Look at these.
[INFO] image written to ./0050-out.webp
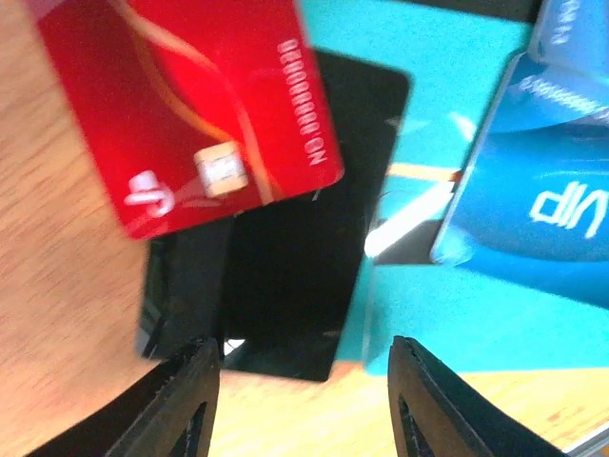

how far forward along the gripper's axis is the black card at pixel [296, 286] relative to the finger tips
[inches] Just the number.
0.4
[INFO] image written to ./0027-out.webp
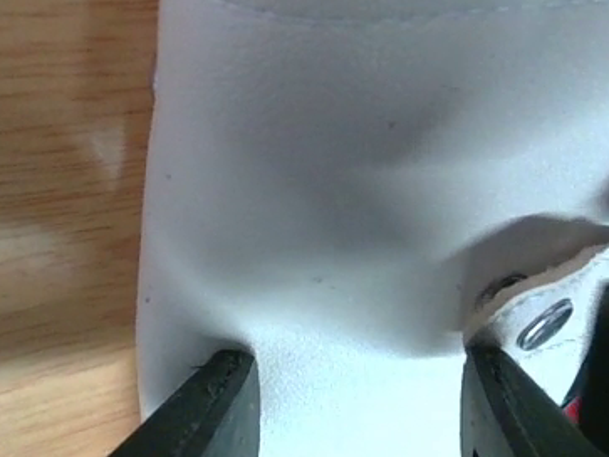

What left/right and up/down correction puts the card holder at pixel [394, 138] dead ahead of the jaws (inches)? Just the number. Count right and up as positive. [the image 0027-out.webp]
(+0.1, +1.7)
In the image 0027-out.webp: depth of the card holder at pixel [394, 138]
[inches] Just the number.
2.8
